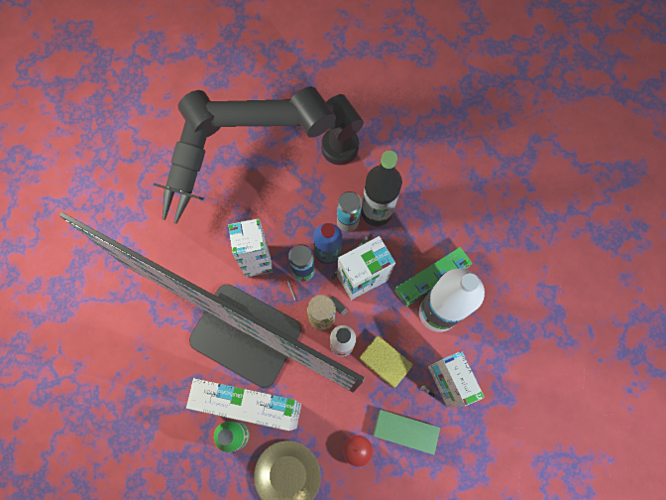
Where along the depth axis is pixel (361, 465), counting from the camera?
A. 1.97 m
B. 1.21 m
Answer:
B.
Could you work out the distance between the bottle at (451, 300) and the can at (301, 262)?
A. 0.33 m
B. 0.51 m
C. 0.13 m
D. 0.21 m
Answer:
A.
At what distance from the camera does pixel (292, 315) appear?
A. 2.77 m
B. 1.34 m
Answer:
B.
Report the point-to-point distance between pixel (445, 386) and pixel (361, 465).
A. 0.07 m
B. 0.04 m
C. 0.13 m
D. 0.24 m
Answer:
D.
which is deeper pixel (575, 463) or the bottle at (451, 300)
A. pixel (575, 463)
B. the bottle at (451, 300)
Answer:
A.
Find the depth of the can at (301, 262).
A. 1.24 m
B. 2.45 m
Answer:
A.
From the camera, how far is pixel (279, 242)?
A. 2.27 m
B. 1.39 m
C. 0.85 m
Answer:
B.
